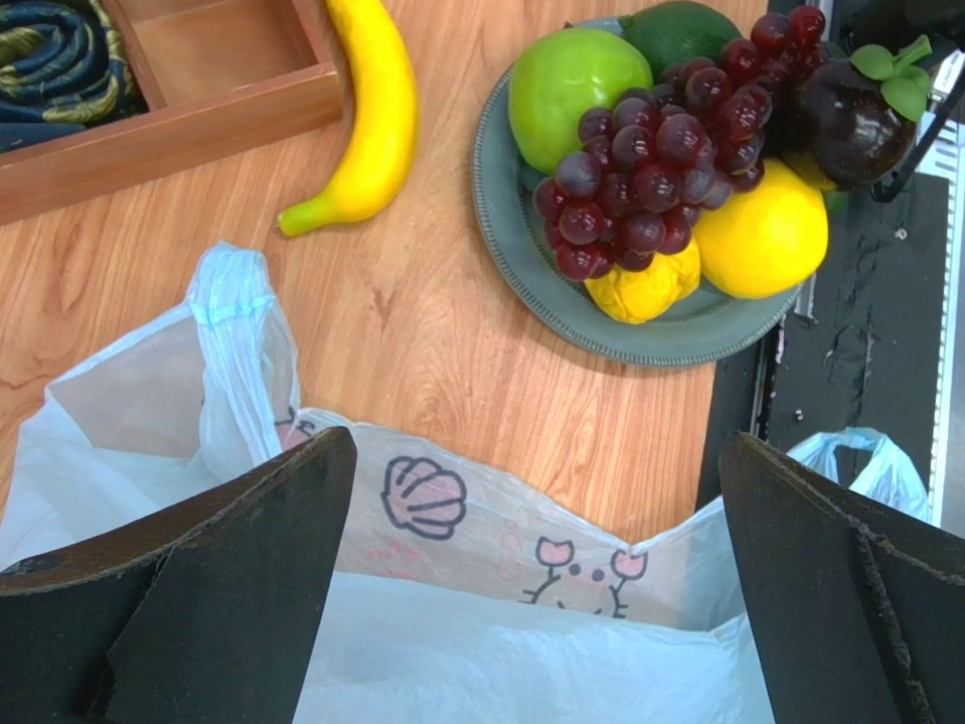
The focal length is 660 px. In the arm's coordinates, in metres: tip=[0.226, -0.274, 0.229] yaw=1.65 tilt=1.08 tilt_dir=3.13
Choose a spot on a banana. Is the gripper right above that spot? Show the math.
Banana: at (372, 169)
Spot straight below the gripper: (470, 477)
Offset right in the image: about -0.060 m
Offset up in the image: about 0.159 m
Image right, in the arm's axes = (cos(yaw), sin(yaw)) = (cos(1.65), sin(1.65)) = (-0.079, 0.997)
Image up, in the arm's axes = (-sin(yaw), cos(yaw)) = (-0.997, -0.079)
Move = offset right * image right + offset up * image up = -0.060 * (-0.079, 0.997) + 0.159 * (-0.997, -0.079) = (-0.154, -0.072) m
New position = tip + move = (0.226, -0.274) + (-0.154, -0.072) = (0.072, -0.346) m
Length of the move = sqrt((-0.154)^2 + (-0.072)^2) = 0.170 m
Lined up (within 0.02 m)? 0.170 >= 0.02, so no
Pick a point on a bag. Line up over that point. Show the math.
Bag: at (506, 617)
Spot straight below the gripper: (470, 477)
Offset right in the image: about 0.011 m
Offset up in the image: about -0.059 m
Image right, in the arm's axes = (cos(yaw), sin(yaw)) = (cos(1.65), sin(1.65)) = (-0.079, 0.997)
Image up, in the arm's axes = (-sin(yaw), cos(yaw)) = (-0.997, -0.079)
Move = offset right * image right + offset up * image up = 0.011 * (-0.079, 0.997) + (-0.059) * (-0.997, -0.079) = (0.058, 0.016) m
New position = tip + move = (0.226, -0.274) + (0.058, 0.016) = (0.284, -0.258) m
Length of the move = sqrt(0.058^2 + 0.016^2) = 0.060 m
Lined up before the move (within 0.02 m)? 0.060 >= 0.02, so no
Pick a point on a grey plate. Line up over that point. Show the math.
Grey plate: at (712, 325)
Spot straight below the gripper: (470, 477)
Offset right in the image: about 0.140 m
Offset up in the image: about 0.091 m
Image right, in the arm's axes = (cos(yaw), sin(yaw)) = (cos(1.65), sin(1.65)) = (-0.079, 0.997)
Image up, in the arm's axes = (-sin(yaw), cos(yaw)) = (-0.997, -0.079)
Move = offset right * image right + offset up * image up = 0.140 * (-0.079, 0.997) + 0.091 * (-0.997, -0.079) = (-0.102, 0.132) m
New position = tip + move = (0.226, -0.274) + (-0.102, 0.132) = (0.124, -0.142) m
Length of the move = sqrt((-0.102)^2 + 0.132^2) = 0.167 m
Lined up before the move (within 0.02 m)? 0.167 >= 0.02, so no
